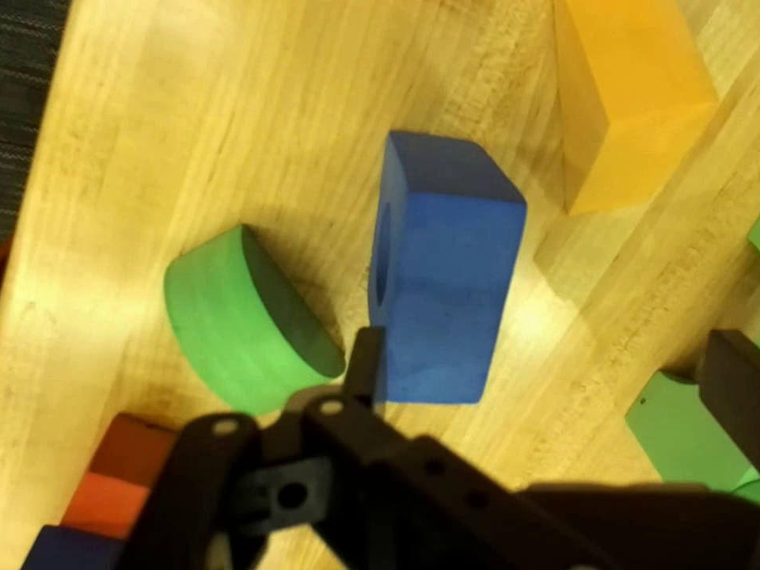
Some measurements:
Operator: If this photo were flipped horizontally, which side would the yellow-orange wedge block at (638,96) be on, left or right?
Robot: Left.
Operator: With pixel rows counted downward from the top edge, which has the smaller row number, the blue block at (451,212) or the yellow-orange wedge block at (638,96)?
Robot: The yellow-orange wedge block.
Operator: Working rightmost-first in the camera view, which should be grasped before the other, the green half-round block at (261,351) or the blue block at (451,212)?
Robot: The blue block.
Operator: If the image were flipped top-to-bottom, would the blue block at (451,212) lie to the right or left of the green half-round block at (261,351)?
Robot: Right.
Operator: Suppose the image is mirrored top-to-bottom; is the blue block at (451,212) then positioned lower in it than the yellow-orange wedge block at (638,96)?
Robot: No.
